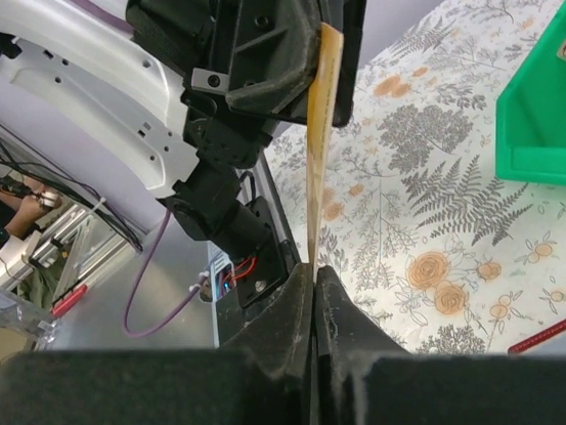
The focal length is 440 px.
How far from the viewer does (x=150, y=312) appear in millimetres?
682

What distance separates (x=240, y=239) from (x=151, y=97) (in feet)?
0.815

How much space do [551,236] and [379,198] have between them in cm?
20.1

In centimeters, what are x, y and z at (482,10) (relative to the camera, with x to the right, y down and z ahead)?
(29.0, -29.3, 62.1)

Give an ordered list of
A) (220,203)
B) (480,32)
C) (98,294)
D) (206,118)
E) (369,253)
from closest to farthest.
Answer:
(206,118)
(369,253)
(220,203)
(480,32)
(98,294)

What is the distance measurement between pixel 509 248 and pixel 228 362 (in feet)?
1.210

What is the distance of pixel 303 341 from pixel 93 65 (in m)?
0.347

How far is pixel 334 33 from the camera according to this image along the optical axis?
0.135m

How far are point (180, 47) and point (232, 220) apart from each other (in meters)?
0.287

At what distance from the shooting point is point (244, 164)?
1.194ft

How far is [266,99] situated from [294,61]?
1.36 inches

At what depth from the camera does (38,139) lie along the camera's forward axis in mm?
770

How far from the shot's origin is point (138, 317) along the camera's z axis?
699mm

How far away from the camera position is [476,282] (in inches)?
13.78

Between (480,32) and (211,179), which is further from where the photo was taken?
(480,32)

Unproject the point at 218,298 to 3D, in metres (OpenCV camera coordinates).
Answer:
(-0.083, 0.112, 0.584)

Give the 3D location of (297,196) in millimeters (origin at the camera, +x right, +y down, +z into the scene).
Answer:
(21, -23, 624)

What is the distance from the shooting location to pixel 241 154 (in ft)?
1.148

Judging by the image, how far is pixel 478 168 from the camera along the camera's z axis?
0.429 metres

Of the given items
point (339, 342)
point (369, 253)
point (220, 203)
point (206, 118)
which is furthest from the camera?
point (220, 203)

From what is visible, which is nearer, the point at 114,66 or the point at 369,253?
the point at 114,66

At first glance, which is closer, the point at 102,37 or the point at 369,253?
the point at 102,37

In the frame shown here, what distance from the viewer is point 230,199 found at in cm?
53.8
